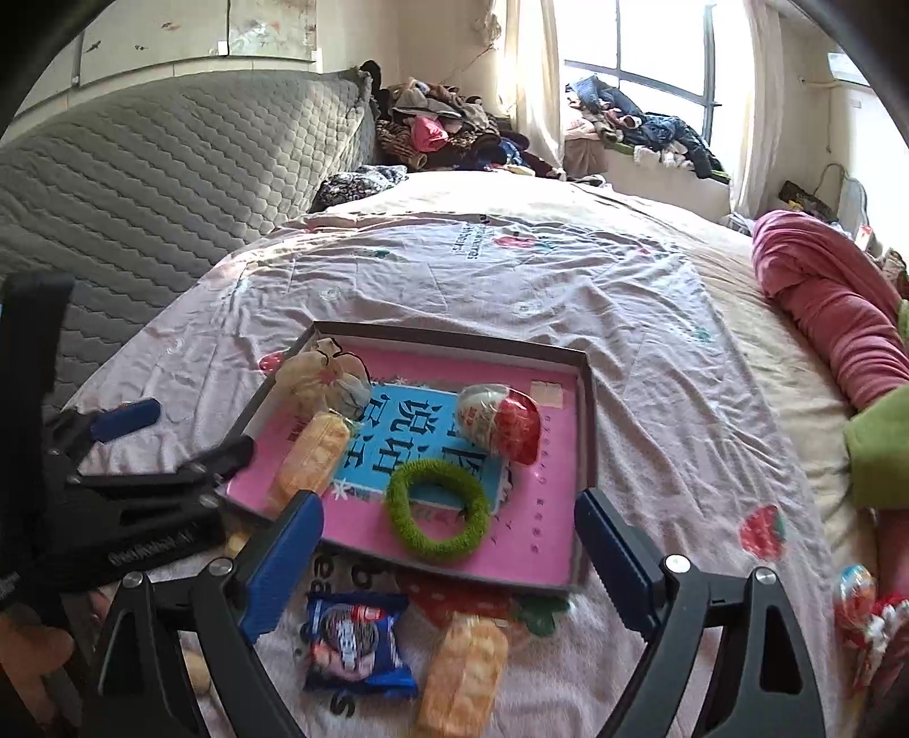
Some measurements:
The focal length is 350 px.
Question: Were both items moved onto the same ray from the camera without changing their distances, which would be the occluder, the blue biscuit packet seen at (348,631) or the green fuzzy scrunchie seen at (440,472)?
Answer: The blue biscuit packet

Question: Advising a photographer using on-camera flash on two matching objects: which risks being overexposed, the green fuzzy scrunchie seen at (440,472) or the blue biscuit packet seen at (348,631)?
Answer: The blue biscuit packet

